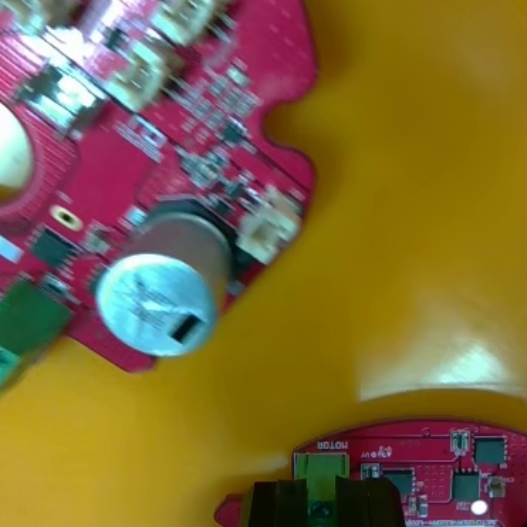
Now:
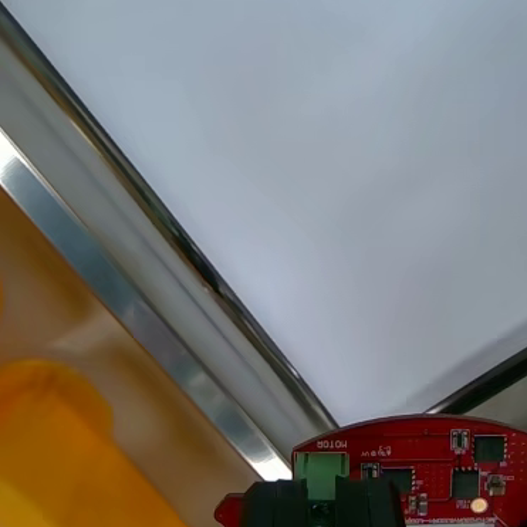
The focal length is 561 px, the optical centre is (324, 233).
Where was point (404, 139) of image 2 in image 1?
out of view
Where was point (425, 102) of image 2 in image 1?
out of view
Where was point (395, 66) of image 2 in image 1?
out of view
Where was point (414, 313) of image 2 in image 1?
out of view
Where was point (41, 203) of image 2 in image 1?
out of view
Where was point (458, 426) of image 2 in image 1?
moved
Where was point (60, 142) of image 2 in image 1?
out of view
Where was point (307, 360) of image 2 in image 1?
out of view
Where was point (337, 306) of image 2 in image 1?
out of view
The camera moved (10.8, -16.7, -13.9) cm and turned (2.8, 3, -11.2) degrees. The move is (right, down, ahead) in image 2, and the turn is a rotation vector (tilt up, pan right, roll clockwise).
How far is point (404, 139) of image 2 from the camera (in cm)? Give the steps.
Match in image 1: out of view, so can't triangulate
Depth by eye ≈ 18.8 cm
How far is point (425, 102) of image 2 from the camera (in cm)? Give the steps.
Match in image 1: out of view, so can't triangulate
Depth by eye ≈ 18.5 cm
